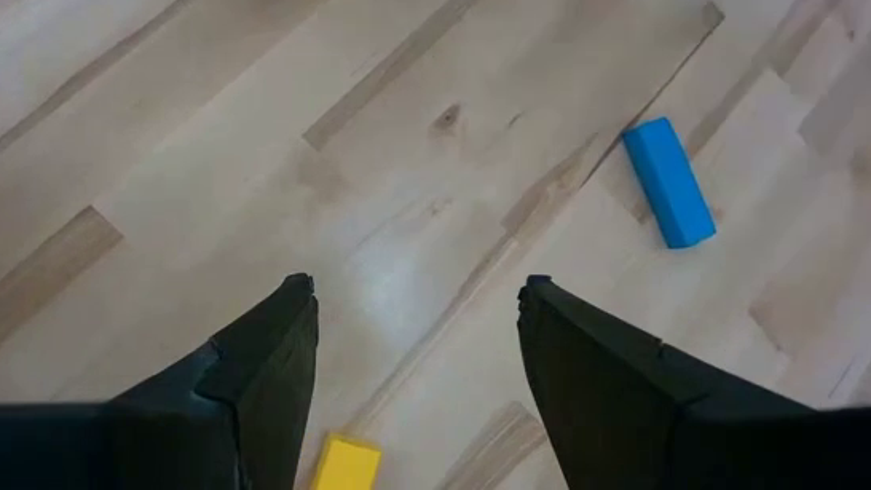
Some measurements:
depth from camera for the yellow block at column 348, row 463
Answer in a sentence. The camera is 0.238 m from the yellow block at column 348, row 463.
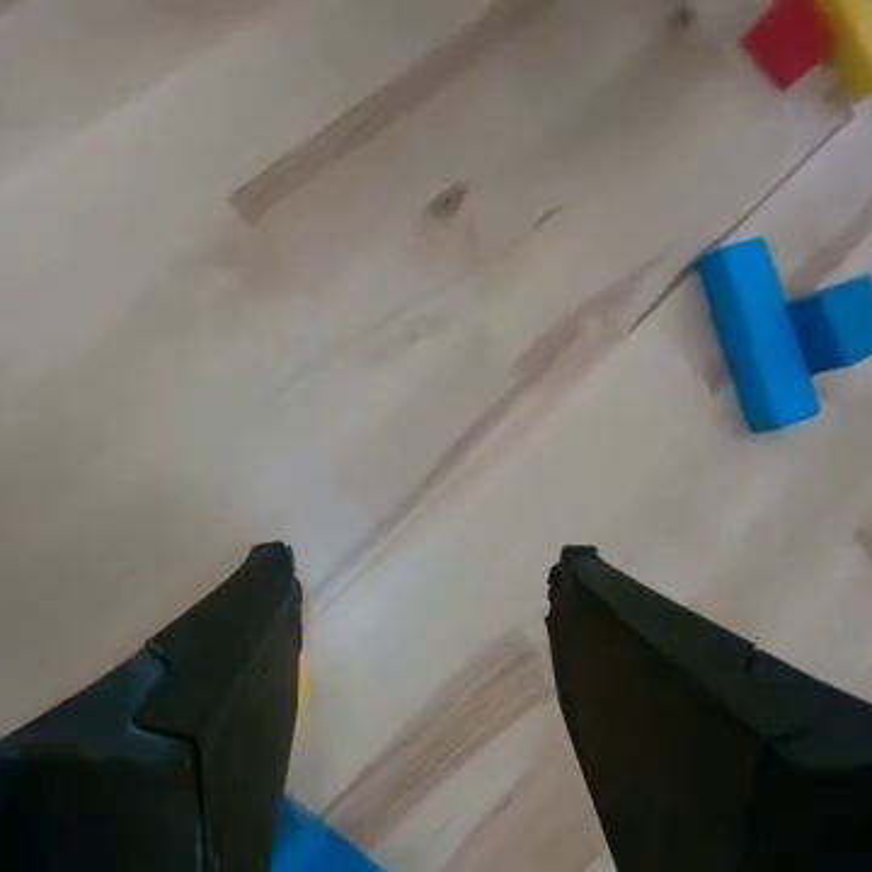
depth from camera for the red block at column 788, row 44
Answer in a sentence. The camera is 0.342 m from the red block at column 788, row 44.
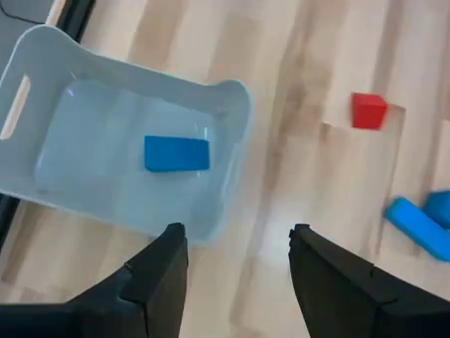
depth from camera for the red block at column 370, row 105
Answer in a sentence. The camera is 0.336 m from the red block at column 370, row 105.
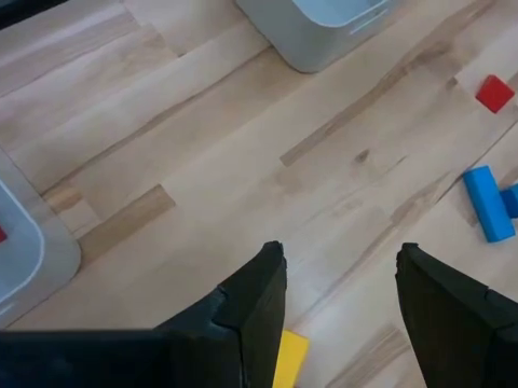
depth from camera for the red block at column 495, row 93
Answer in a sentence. The camera is 0.393 m from the red block at column 495, row 93.
